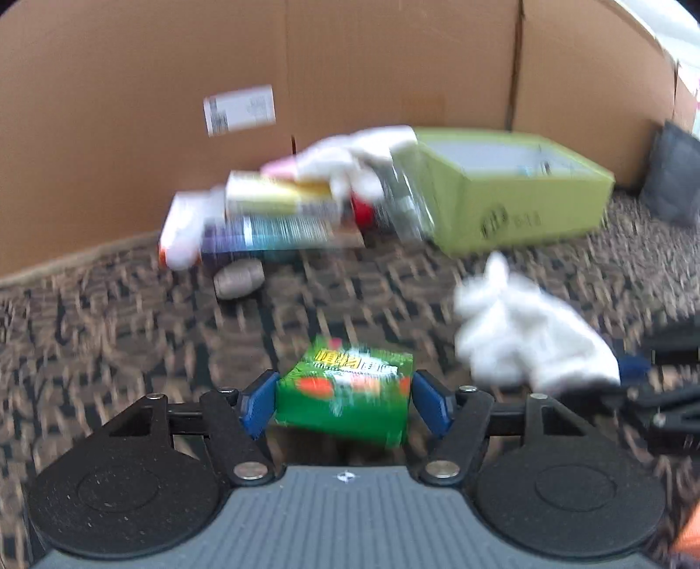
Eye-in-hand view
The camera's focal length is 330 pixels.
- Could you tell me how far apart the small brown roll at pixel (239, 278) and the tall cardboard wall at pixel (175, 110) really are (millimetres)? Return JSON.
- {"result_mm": 225}
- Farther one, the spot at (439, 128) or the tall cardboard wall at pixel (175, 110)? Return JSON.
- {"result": "spot at (439, 128)"}
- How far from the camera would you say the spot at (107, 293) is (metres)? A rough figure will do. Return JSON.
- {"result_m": 0.26}
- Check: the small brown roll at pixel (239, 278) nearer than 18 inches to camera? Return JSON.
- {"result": true}
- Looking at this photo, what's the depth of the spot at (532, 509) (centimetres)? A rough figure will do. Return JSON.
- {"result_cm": 4}
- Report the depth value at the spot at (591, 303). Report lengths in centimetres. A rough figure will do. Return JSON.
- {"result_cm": 25}
